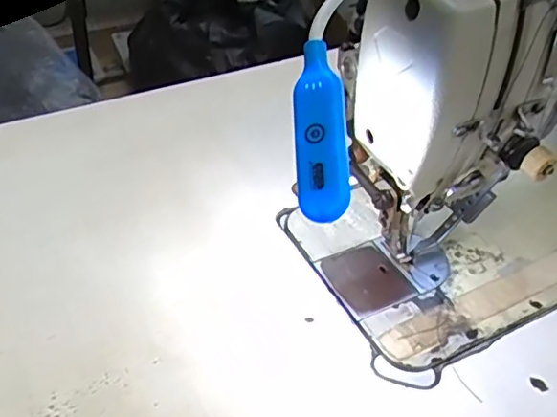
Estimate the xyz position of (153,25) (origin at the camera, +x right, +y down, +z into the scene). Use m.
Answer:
(-0.348, -0.511, 1.650)

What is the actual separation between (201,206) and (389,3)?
0.245m

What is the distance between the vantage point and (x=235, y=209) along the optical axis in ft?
1.614

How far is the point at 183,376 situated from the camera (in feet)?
1.251

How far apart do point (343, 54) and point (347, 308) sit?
7.03 inches

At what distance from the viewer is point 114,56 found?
1998 mm

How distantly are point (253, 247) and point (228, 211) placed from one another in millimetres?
45

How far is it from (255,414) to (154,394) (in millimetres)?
64

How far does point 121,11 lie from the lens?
232.9 centimetres

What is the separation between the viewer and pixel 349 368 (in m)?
0.392

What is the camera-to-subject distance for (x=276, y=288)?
44.0cm

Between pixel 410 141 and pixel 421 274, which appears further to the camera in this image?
pixel 421 274

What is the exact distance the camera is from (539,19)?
11.64 inches

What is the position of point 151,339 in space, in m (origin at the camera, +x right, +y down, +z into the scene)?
(-0.086, 0.089, 0.402)

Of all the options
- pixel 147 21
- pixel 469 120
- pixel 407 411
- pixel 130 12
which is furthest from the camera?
pixel 130 12

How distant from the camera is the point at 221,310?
0.423 m

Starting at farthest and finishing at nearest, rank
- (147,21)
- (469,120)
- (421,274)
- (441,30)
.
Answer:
(147,21)
(421,274)
(469,120)
(441,30)

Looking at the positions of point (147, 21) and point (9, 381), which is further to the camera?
point (147, 21)

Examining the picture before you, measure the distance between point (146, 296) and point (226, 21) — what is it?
110.4cm

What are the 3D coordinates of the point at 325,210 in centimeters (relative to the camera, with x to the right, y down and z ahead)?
(2.3, 0.1, 29.4)

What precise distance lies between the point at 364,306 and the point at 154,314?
15.0cm

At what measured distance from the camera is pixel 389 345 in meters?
0.403

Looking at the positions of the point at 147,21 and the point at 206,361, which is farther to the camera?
the point at 147,21
